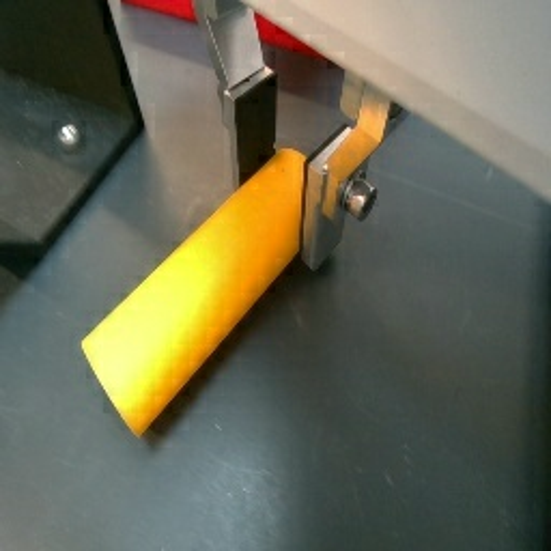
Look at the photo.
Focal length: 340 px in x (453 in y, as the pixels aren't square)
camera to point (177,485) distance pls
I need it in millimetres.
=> About 111 millimetres.
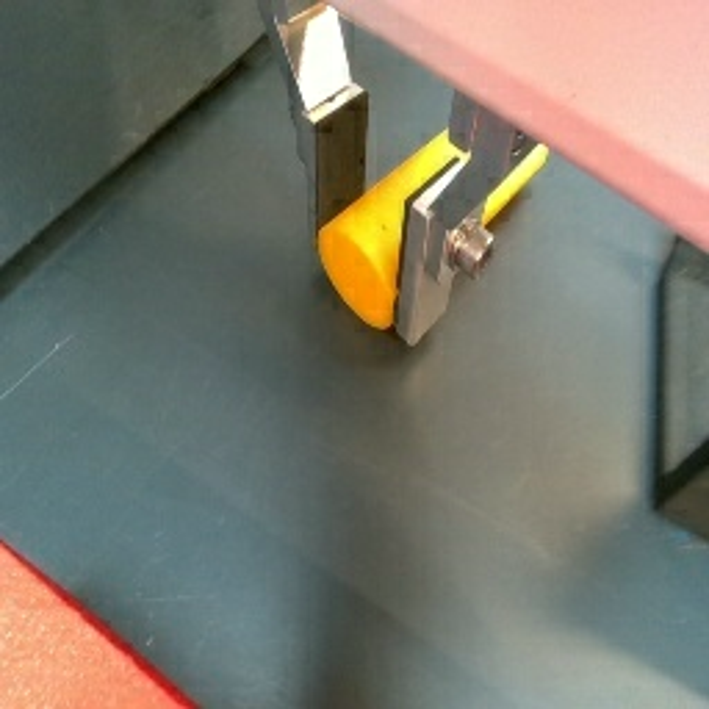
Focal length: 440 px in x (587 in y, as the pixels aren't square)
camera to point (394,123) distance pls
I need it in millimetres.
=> About 211 millimetres.
